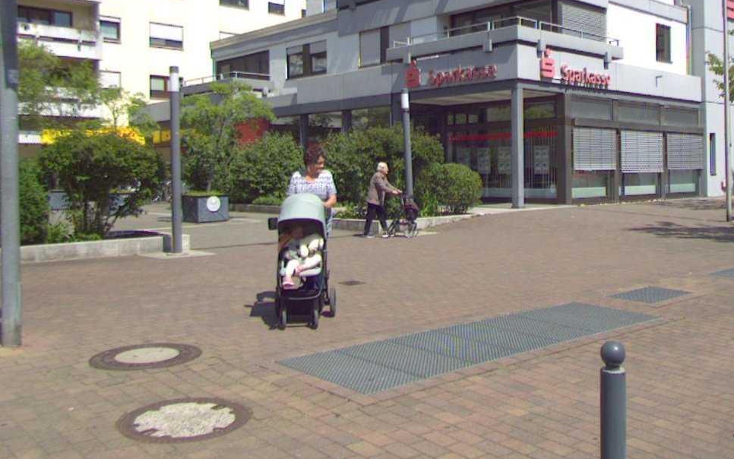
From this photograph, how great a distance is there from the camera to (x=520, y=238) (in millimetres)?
13835

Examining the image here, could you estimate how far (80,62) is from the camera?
36062mm

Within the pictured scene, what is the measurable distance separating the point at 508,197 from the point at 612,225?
7931mm

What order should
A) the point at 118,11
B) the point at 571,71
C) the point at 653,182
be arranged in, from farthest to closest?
the point at 118,11, the point at 653,182, the point at 571,71

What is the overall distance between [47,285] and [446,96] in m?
16.1

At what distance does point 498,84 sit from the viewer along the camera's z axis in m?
20.7

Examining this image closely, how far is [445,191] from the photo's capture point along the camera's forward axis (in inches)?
750

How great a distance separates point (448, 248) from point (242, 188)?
15.5m

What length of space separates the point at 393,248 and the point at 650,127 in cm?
1564

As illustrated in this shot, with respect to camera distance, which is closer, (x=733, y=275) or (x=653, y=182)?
(x=733, y=275)

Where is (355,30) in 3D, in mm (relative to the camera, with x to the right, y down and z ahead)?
(-403, -7236, 28120)

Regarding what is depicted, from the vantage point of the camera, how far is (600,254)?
1151 centimetres

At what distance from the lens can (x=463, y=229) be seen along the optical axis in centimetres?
1646

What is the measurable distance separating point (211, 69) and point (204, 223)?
17.2m

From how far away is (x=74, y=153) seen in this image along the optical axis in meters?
12.4

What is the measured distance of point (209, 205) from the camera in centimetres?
2142

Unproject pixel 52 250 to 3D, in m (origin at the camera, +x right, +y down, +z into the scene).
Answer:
(-4.85, 0.29, 12.10)

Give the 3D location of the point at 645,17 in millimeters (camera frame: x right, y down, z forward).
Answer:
(9789, -7123, 25410)

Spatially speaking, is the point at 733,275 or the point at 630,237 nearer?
the point at 733,275

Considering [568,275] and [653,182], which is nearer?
[568,275]

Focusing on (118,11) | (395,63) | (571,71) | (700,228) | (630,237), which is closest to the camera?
(630,237)

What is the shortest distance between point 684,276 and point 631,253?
2304mm

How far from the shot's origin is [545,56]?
67.9 feet
